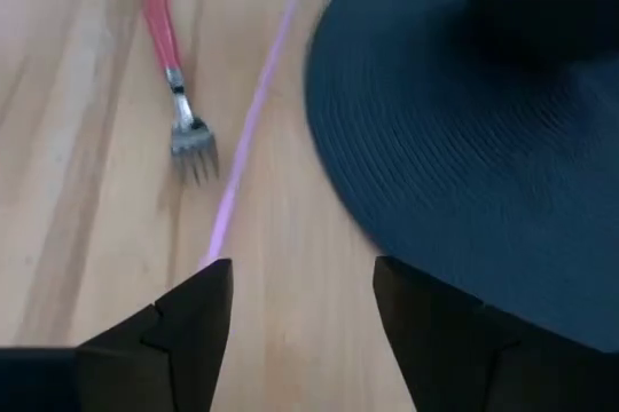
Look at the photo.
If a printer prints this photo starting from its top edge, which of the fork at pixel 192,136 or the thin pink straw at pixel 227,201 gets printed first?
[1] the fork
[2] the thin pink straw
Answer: [1] the fork
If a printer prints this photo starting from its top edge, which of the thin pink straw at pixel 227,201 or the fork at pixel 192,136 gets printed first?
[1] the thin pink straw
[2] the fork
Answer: [2] the fork
